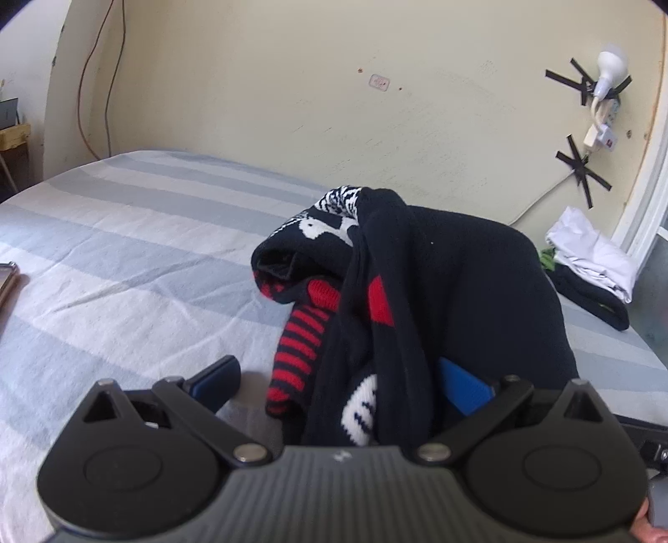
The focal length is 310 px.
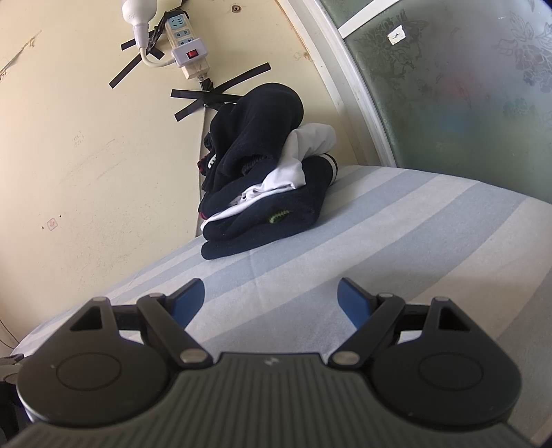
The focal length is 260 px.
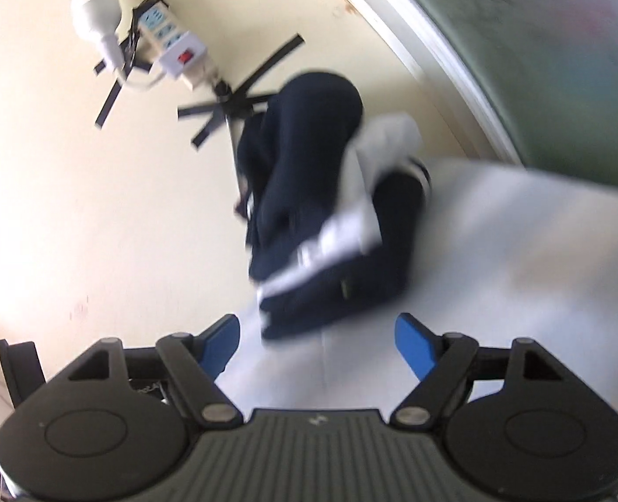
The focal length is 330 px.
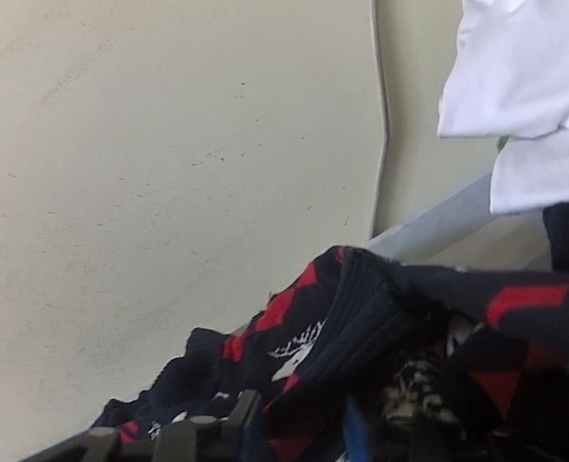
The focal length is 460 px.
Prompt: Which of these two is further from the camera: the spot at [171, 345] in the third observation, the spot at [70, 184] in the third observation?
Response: The spot at [70, 184] in the third observation is more distant.

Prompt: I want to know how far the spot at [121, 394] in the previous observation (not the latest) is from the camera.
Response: Somewhere near 6cm.

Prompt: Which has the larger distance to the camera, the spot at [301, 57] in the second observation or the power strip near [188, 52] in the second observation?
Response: The spot at [301, 57] in the second observation is further.

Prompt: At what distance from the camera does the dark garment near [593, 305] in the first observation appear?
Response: About 41cm.

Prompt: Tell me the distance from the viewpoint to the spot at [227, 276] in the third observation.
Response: The camera is 48cm from the spot at [227, 276] in the third observation.

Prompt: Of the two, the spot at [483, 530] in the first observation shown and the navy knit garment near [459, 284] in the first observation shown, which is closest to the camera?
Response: The spot at [483, 530] in the first observation shown sits closer.

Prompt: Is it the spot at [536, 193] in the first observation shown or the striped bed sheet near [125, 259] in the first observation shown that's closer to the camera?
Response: The striped bed sheet near [125, 259] in the first observation shown is in front.

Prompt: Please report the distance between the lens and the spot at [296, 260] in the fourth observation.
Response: 30cm or so.

